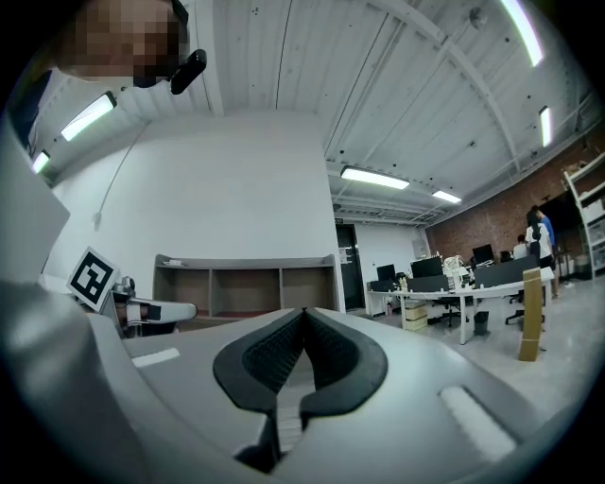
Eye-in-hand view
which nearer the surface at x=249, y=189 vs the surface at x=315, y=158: the surface at x=249, y=189
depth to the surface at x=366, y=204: 305cm
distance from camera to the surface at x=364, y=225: 407cm
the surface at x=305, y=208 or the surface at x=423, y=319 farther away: the surface at x=423, y=319
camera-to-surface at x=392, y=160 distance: 194cm
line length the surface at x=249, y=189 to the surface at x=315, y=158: 56cm
